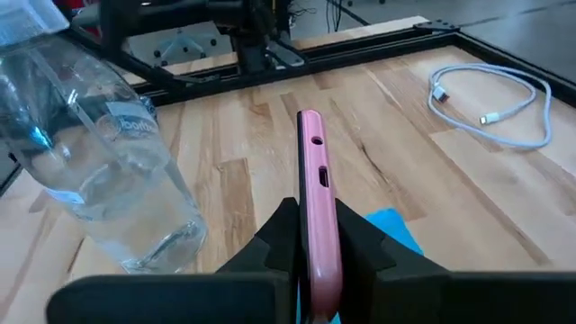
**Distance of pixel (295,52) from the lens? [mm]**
510 mm.

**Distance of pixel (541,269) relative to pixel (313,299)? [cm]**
24.3 cm.

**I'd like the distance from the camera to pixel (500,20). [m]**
2.819 m.

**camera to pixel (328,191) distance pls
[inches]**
3.3 in.

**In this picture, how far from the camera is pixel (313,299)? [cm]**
6.7 cm.

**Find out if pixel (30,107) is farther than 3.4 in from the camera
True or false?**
True.

